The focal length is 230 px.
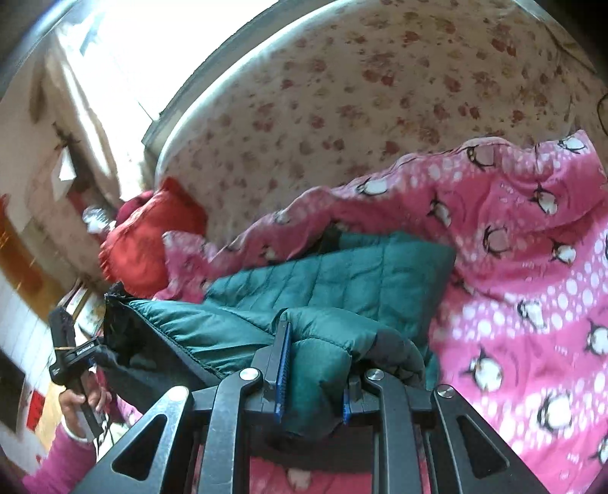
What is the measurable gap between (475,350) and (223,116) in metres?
0.643

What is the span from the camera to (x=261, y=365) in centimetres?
8.5

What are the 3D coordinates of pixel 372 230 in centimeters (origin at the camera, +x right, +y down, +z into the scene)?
(10.8, -6.1, 36.5)

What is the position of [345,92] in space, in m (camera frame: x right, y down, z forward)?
(0.068, -0.302, 0.315)

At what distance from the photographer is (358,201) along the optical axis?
34.9cm

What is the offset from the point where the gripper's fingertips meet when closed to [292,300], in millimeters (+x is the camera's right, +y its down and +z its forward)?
(-20, 8, 190)

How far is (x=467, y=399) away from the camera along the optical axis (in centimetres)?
16.6

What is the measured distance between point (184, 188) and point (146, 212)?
0.151m

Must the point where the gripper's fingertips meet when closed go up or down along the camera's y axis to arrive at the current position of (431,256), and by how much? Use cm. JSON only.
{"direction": "up", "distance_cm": 5.1}

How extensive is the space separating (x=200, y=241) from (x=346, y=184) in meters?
0.461

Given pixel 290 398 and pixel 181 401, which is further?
pixel 290 398

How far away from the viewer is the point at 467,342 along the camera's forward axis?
0.697 feet

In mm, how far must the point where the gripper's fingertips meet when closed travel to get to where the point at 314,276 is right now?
210

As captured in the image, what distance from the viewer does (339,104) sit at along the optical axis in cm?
33.1

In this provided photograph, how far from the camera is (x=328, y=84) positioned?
318 mm

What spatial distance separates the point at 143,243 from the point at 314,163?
22.96 inches

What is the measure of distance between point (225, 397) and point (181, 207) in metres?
0.721

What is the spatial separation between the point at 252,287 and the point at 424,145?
38.1cm

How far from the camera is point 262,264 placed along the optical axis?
52.6 cm

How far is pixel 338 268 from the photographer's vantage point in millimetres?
325

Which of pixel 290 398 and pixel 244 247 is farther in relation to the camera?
pixel 244 247

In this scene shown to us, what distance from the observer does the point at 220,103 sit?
431mm

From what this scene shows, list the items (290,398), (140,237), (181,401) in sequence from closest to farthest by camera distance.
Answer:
(181,401), (290,398), (140,237)

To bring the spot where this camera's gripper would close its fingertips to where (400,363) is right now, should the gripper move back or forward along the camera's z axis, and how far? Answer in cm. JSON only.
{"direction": "back", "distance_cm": 2.5}

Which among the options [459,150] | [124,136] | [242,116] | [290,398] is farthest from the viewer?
[124,136]

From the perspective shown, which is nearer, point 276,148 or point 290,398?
point 290,398

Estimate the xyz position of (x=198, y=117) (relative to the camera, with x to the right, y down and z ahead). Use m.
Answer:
(-0.287, -0.404, 0.484)
